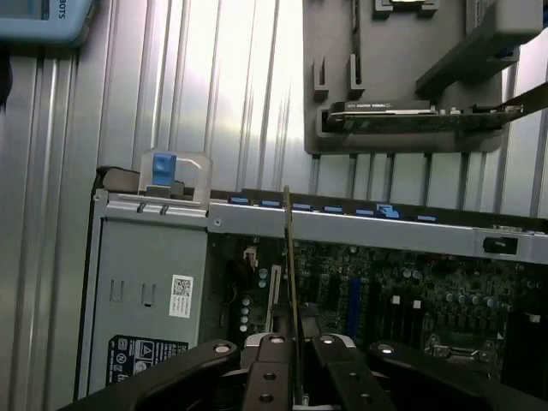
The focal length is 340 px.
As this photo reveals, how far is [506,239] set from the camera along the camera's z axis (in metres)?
0.196

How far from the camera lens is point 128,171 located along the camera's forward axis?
23.4cm

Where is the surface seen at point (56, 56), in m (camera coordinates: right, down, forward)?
(-0.242, -0.171, 0.372)

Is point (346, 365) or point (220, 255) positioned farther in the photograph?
point (220, 255)

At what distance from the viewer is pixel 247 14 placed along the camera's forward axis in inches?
14.44

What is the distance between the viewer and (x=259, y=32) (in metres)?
0.367

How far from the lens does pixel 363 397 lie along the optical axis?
0.248 feet

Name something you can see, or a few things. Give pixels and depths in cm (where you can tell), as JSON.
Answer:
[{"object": "case wall", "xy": [342, 218], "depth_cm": 19.7}, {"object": "ram", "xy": [289, 257]}]

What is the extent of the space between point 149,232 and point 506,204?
0.363 m

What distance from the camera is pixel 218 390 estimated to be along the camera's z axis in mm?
96

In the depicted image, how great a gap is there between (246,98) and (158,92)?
0.097m

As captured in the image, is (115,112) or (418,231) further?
(115,112)

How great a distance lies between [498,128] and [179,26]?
0.343 meters

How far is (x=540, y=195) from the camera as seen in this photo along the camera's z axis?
359 mm

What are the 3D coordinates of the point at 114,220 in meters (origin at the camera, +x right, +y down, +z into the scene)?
(-0.097, 0.007, 0.206)

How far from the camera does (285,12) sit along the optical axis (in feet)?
1.200

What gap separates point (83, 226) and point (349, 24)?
14.24 inches

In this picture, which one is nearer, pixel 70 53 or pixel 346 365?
pixel 346 365
